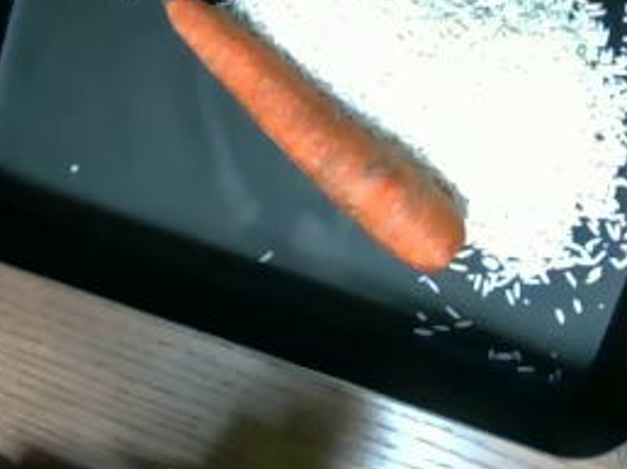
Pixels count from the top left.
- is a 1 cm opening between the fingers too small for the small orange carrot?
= yes
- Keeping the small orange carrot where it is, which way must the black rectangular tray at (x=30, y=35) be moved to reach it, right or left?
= right
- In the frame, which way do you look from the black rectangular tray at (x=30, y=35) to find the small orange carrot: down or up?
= down
